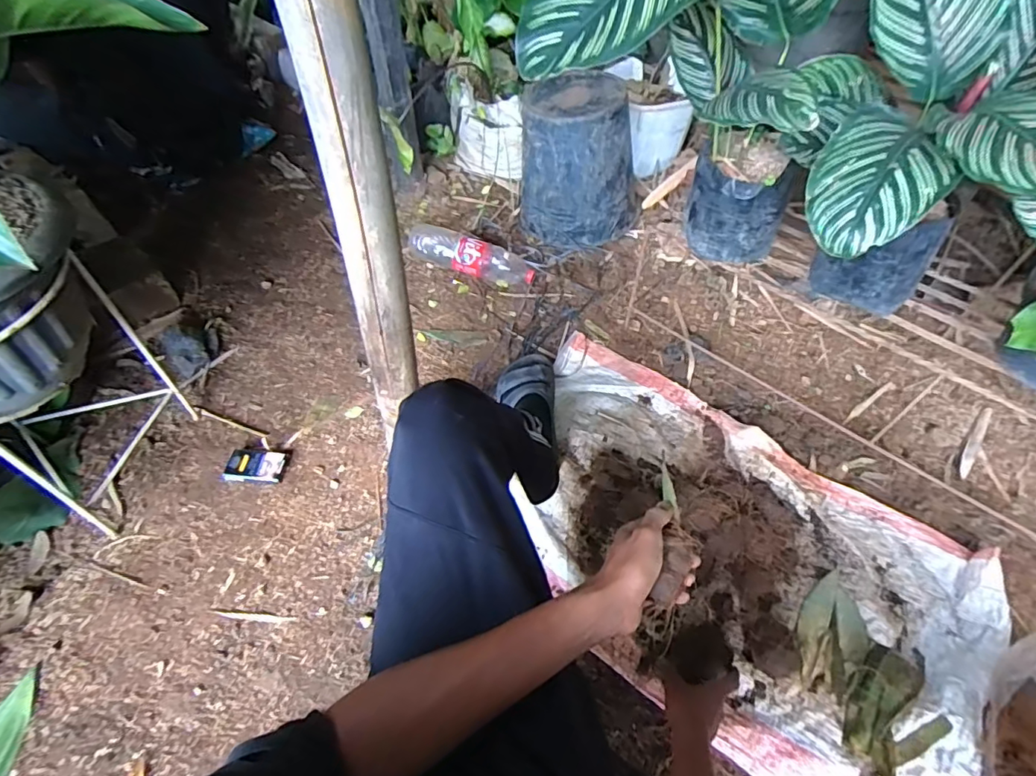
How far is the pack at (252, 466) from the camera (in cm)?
95.0
